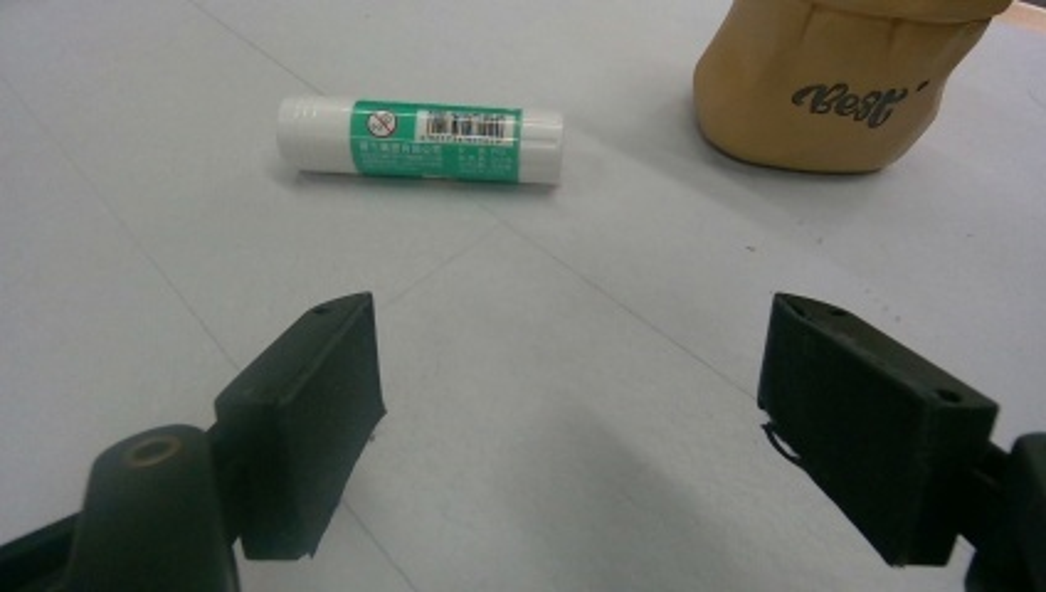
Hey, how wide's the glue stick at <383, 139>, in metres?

0.024 metres

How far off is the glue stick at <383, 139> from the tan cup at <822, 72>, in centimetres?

14.4 centimetres

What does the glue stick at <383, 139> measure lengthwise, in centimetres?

9.5 centimetres

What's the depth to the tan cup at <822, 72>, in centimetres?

17.1 centimetres

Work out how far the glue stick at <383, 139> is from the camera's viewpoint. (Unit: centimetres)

17.8 centimetres

